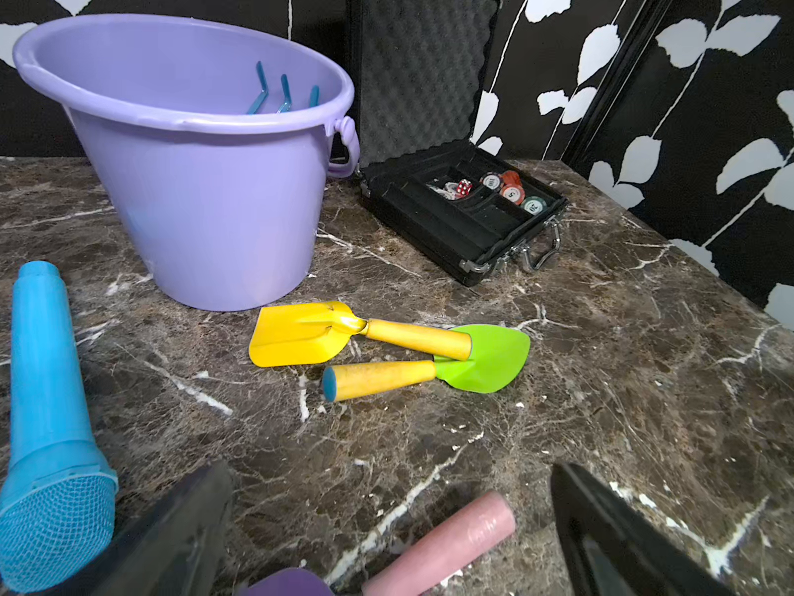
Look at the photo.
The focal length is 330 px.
From the camera's viewpoint, should the green trowel be moved right or left to close the sideways gap to the light-blue microphone-like cylinder seen at (43, 371)?
left

If both were identical tools, which would look larger to this wrist camera, the pink handle or the green trowel?
the pink handle

If someone who confuses left with right were asked to point at the object on the left here, which would they point at, the green trowel or the light-blue microphone-like cylinder seen at (43, 371)?
the green trowel

Taking horizontal pixel position as a number rising toward the right, does the pink handle score lower than the yellow spade?
no

Would the green trowel need a longer hook than the pink handle to pull it in to the camera?
yes

If the gripper traveled in a straight line from the camera to each object, which trip would be longer, the yellow spade or the light-blue microphone-like cylinder seen at (43, 371)?
the yellow spade

